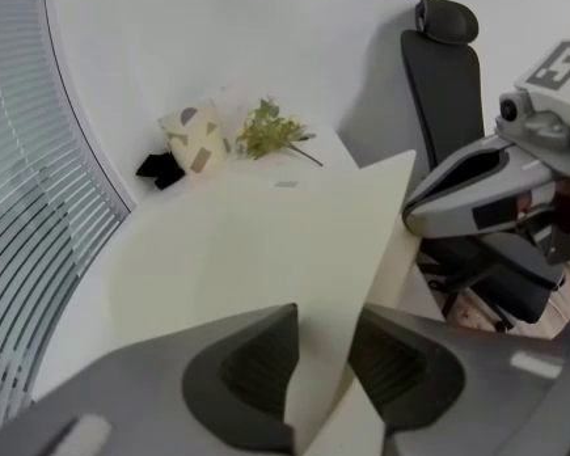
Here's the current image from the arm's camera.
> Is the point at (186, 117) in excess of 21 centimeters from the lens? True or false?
true
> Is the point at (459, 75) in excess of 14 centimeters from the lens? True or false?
true
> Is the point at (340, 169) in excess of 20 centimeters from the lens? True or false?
true
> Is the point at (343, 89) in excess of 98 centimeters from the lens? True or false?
false
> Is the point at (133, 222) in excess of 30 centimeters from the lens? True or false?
true
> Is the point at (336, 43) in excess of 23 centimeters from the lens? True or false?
true
